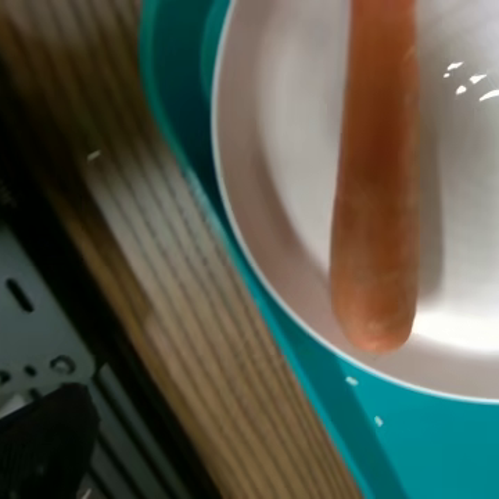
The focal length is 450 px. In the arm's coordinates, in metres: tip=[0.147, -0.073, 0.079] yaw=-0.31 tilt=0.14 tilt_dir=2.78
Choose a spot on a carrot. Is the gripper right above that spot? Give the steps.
Carrot: pixel (374, 237)
Where the gripper would land: (332, 279)
Gap right in the image ≈ 0.013 m
Gap up in the image ≈ 0.017 m
Image right, in the arm's axes = (cos(yaw), sin(yaw)) = (cos(-0.31), sin(-0.31)) = (0.952, -0.305)
Image up, in the arm's axes = (-sin(yaw), cos(yaw)) = (0.305, 0.952)
Move = gap right * image right + gap up * image up = 0.013 * (0.952, -0.305) + 0.017 * (0.305, 0.952) = (0.018, 0.012) m
Goal = tip + move = (0.147, -0.073) + (0.018, 0.012) = (0.165, -0.061) m
Length of the move = sqrt(0.018^2 + 0.012^2) = 0.022 m
Lined up (within 0.02 m)? 0.022 >= 0.02, so no
